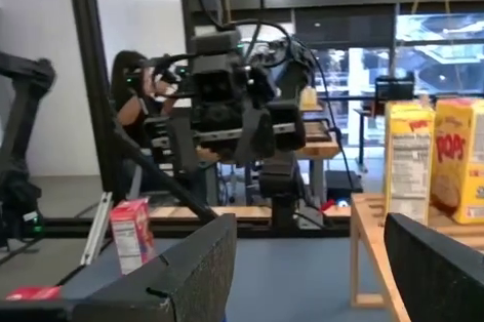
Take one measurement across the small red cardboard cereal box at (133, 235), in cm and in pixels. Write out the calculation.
Physical size ≈ 6.0 cm
Opposite edges: (115, 239), (150, 233)
Size in the image = √((150 − 115)² + (239 − 233)²) = 36 px
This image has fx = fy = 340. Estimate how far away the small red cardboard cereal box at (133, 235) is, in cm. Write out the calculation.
Depth = focal length × physical size / size in the image = 340 × 6.0 / 36 = 56.7 cm
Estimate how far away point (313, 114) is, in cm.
232.9
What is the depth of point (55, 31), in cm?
335.3
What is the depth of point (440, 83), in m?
4.183
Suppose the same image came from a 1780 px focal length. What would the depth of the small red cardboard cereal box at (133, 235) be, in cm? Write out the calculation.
Depth = focal length × physical size / size in the image = 1780 × 6.0 / 36 = 296.7 cm
